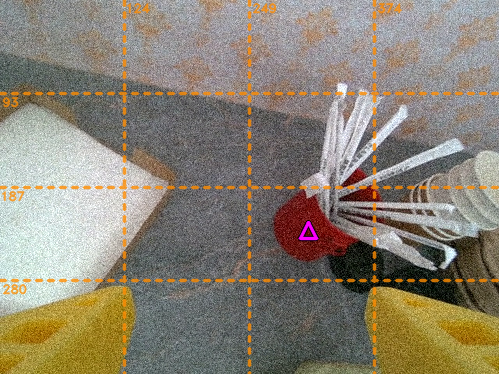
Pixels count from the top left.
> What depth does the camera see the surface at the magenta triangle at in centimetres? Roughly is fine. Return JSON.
{"value_cm": 36}
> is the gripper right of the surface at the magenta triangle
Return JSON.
{"value": false}
